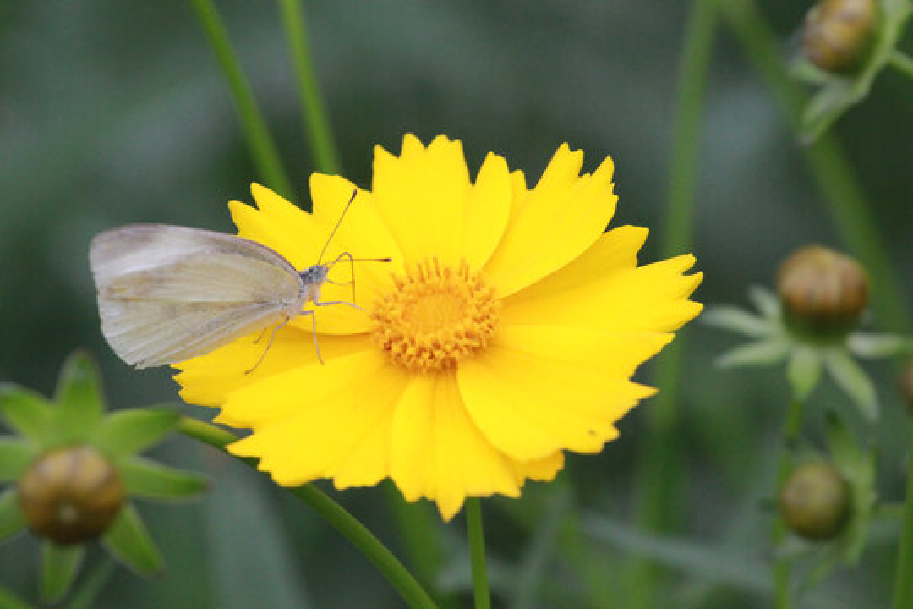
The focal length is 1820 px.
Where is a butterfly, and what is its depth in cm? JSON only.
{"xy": [198, 290], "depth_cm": 20.7}
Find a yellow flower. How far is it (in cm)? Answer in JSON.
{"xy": [450, 329], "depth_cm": 20.3}
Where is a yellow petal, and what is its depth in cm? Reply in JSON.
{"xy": [550, 391], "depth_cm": 18.8}
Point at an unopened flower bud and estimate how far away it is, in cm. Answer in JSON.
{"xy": [70, 494], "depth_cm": 15.8}
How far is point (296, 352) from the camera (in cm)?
20.0
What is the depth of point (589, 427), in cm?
17.8
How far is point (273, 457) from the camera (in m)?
0.175
